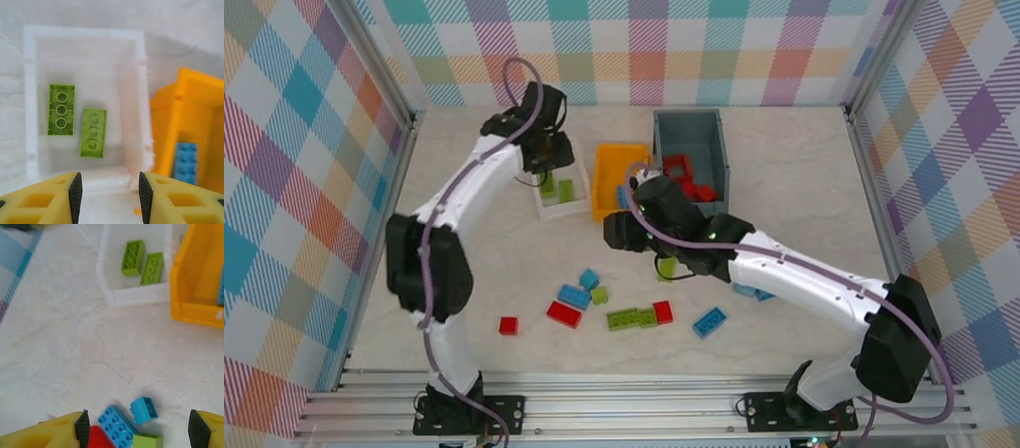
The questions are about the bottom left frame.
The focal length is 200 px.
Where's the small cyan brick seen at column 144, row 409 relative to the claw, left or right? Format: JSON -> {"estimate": "right"}
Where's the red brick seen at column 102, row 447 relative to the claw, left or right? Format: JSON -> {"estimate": "left"}
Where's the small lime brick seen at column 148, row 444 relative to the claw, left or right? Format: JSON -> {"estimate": "right"}
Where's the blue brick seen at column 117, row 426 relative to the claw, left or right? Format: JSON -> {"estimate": "left"}
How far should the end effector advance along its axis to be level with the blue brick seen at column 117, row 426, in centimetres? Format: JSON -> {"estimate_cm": 13.6}
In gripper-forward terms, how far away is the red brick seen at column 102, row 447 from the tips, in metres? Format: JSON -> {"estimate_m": 0.121}
